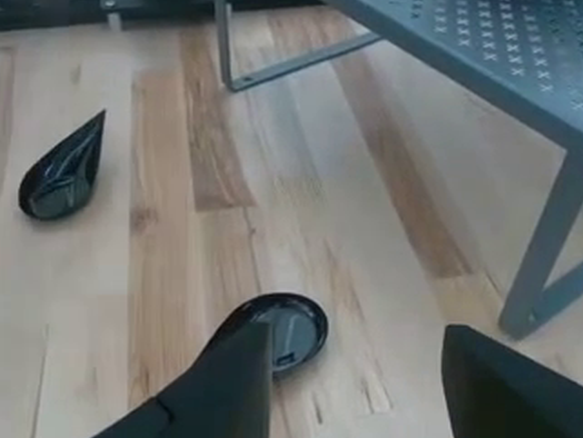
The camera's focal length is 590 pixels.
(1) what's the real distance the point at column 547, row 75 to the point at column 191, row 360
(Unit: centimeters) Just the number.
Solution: 22.1
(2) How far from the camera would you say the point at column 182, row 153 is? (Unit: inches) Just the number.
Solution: 17.4
